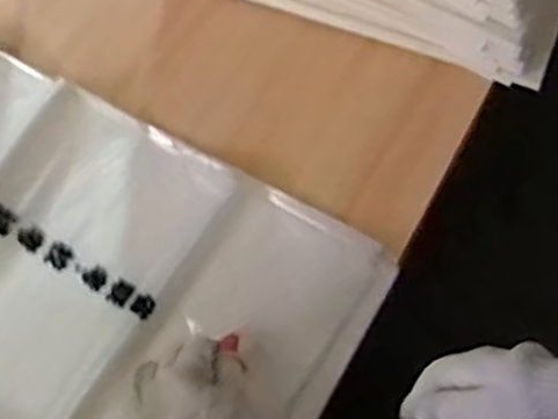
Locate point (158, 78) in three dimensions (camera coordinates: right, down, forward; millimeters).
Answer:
(-117, -127, 764)

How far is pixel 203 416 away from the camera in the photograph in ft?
1.793

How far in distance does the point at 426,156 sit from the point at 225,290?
0.212m

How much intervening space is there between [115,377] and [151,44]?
33.4cm

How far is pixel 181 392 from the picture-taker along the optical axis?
541 millimetres

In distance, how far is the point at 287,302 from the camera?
2.112 feet

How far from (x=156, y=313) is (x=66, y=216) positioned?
12.5 centimetres

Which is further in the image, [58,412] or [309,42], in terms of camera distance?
[309,42]

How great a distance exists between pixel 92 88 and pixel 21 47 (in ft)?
0.290

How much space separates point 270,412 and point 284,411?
1.1 centimetres

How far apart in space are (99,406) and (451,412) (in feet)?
0.877

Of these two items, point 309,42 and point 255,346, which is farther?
point 309,42

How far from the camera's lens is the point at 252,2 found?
79.0cm

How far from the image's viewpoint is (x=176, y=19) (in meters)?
0.782

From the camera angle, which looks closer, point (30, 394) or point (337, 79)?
point (30, 394)

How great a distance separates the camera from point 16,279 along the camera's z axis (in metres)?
0.678

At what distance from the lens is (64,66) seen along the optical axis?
0.774 m

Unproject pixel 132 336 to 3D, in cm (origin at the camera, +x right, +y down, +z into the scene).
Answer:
(-11.7, 10.2, 63.2)

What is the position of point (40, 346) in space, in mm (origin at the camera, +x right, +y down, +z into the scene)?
(-198, 114, 657)

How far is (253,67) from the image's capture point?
756 millimetres

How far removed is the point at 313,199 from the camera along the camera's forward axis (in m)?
0.693
